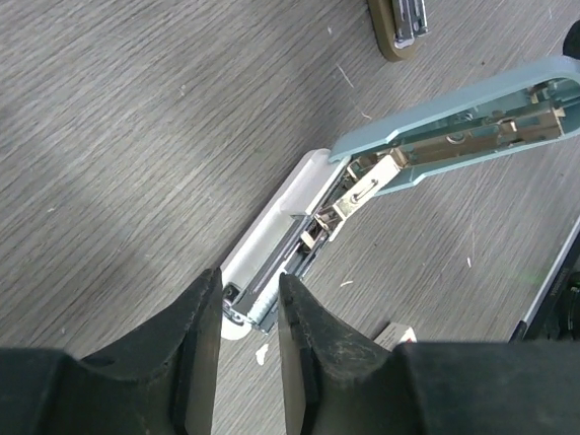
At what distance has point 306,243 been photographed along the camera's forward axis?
19.7 cm

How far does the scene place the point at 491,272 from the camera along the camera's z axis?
34.9 cm

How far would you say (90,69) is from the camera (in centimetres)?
16.0

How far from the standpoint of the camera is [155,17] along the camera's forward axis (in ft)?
0.575

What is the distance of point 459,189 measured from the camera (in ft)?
1.036

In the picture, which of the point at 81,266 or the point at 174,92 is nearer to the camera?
the point at 81,266

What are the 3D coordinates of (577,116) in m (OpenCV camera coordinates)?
(0.100, -0.035, 0.161)

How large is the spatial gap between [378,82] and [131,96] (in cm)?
14.7

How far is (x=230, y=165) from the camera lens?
20.0 centimetres

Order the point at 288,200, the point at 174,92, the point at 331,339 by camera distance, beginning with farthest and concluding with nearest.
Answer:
the point at 288,200 → the point at 174,92 → the point at 331,339

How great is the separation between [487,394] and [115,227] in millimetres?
160

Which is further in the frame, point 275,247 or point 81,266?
point 275,247

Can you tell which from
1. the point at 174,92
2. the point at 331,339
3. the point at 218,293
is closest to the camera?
the point at 331,339

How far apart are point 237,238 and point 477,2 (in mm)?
250

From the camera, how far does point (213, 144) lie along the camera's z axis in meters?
0.194

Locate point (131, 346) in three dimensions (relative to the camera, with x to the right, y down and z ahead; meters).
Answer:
(-0.030, 0.024, 0.079)

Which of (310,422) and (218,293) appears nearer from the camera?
(310,422)

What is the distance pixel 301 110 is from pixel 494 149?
92 millimetres

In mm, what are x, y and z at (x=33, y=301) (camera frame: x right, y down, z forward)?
(-93, 31, 151)

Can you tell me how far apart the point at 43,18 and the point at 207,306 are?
0.122 metres

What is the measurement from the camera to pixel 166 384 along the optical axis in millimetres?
60

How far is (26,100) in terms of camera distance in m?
0.147

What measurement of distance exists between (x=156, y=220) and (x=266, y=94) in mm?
81
